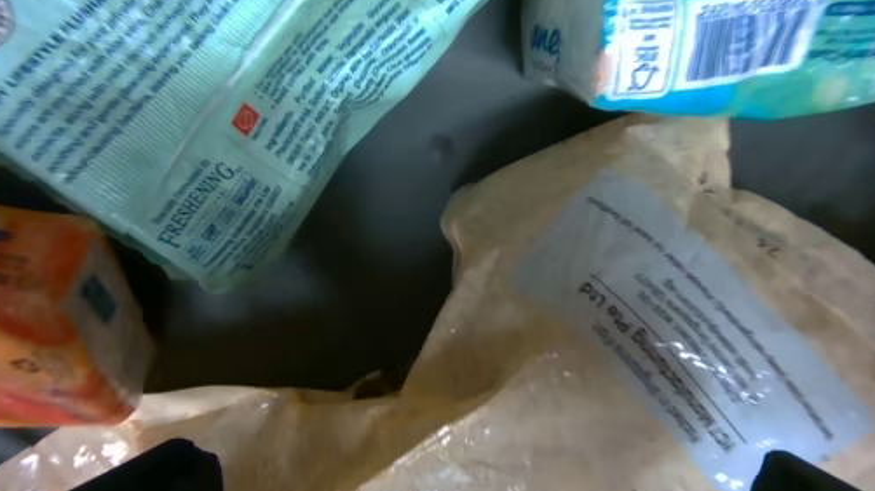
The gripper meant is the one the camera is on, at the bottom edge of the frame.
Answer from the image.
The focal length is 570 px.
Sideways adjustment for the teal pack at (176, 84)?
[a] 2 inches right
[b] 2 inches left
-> b
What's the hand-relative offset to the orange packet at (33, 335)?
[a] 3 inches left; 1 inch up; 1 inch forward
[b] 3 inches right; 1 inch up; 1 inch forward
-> a
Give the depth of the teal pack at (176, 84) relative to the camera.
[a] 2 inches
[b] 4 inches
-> b
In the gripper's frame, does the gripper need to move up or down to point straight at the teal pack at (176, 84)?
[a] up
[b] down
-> a
